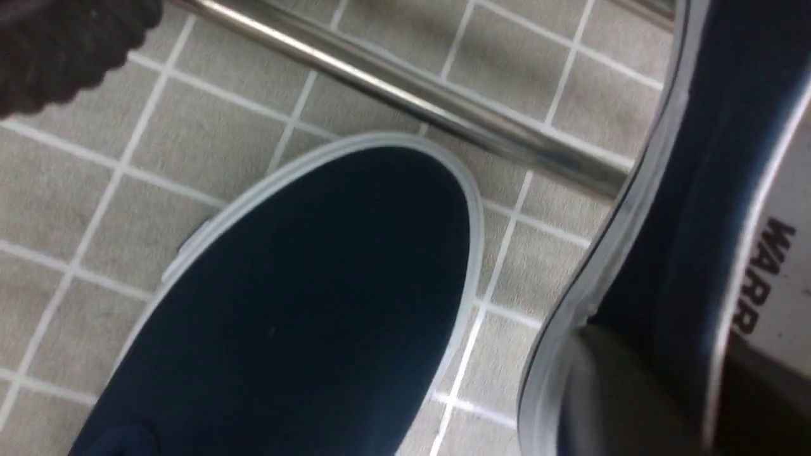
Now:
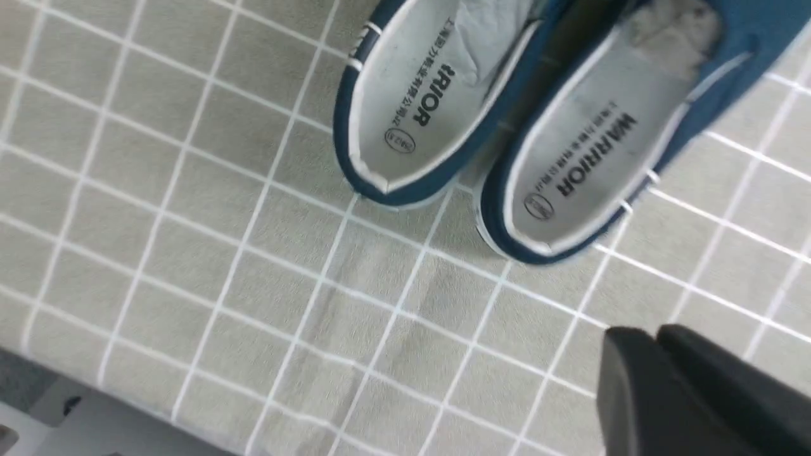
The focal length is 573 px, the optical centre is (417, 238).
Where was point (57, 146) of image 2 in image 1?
out of view
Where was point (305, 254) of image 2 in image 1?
out of view
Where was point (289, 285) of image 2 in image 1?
out of view
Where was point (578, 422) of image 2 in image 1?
out of view
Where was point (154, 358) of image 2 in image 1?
out of view
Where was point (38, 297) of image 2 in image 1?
out of view
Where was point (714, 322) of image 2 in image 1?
out of view
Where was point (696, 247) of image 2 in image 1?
out of view
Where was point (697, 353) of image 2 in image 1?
on the gripper
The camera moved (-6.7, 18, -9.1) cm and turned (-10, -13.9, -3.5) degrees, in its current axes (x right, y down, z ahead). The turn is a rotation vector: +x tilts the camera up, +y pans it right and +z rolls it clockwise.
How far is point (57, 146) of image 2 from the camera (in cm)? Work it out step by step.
Same point in image 1: out of view, so can't triangulate
Depth ~ 32.9 cm
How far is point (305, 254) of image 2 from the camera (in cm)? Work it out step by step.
Same point in image 1: out of view, so can't triangulate
Depth ~ 33.0 cm
